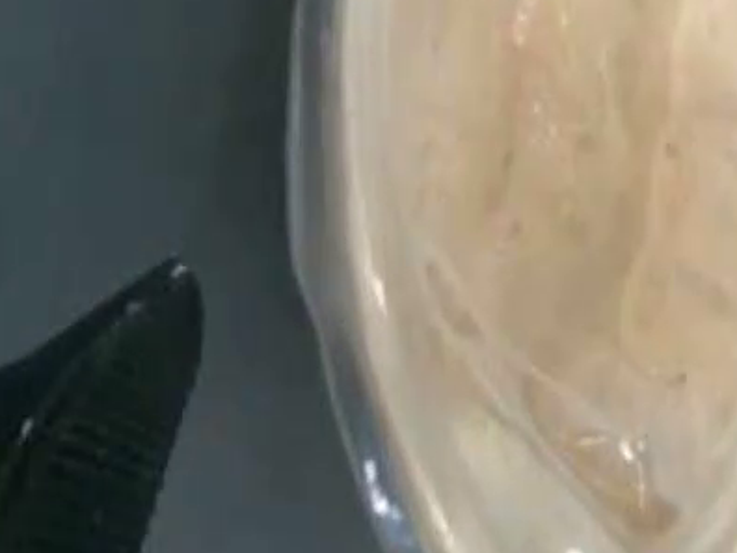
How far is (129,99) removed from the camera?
15.6 cm

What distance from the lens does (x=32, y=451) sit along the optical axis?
0.288ft

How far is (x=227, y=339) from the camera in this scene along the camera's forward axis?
16.3 centimetres

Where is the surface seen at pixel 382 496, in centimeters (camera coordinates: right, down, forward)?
(0.2, 2.0, 11.5)

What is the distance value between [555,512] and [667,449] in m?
0.045

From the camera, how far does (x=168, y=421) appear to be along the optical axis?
11.2cm

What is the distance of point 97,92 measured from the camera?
15.2 cm

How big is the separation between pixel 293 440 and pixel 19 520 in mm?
86

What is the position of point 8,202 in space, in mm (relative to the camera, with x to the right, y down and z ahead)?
(-52, -9, 142)

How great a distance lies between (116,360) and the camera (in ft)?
0.328

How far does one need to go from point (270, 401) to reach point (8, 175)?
5.2 centimetres

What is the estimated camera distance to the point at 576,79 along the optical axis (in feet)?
0.661

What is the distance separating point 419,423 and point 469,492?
0.015 m

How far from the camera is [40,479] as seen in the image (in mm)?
88

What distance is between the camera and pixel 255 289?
16.8cm

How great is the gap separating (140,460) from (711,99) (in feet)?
0.525

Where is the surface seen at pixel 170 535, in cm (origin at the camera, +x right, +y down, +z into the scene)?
(-3.1, 3.0, 15.2)
